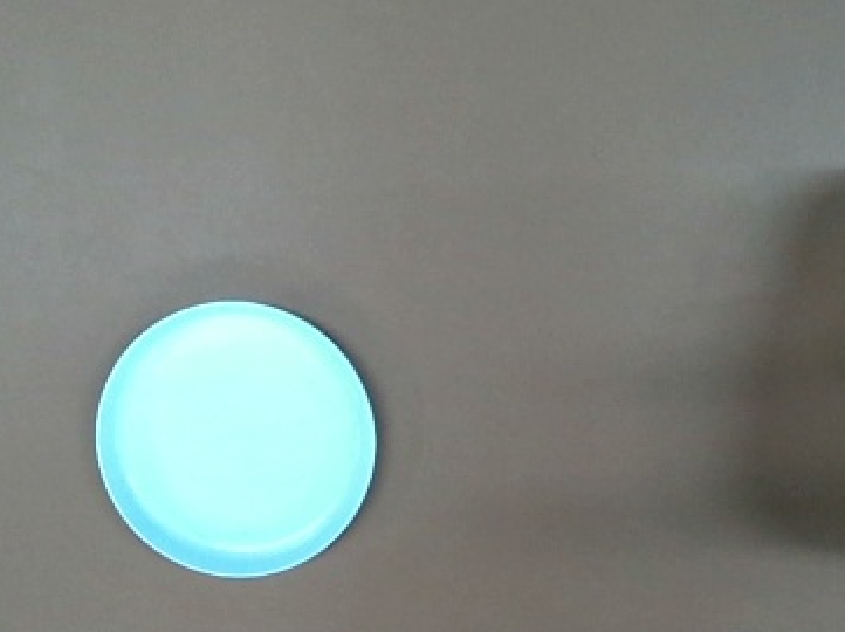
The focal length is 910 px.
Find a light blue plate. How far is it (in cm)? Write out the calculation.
Position in the image: (237, 441)
Opposite edges: (94, 440), (375, 440)
Apparent size = 375 − 94 = 281 px
True size ≈ 18.8 cm
Distance from the camera = focal length × true size / apparent size = 910 × 18.8 / 281 = 60.9 cm
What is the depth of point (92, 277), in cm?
60.3
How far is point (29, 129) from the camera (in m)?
0.586
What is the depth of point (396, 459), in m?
0.621
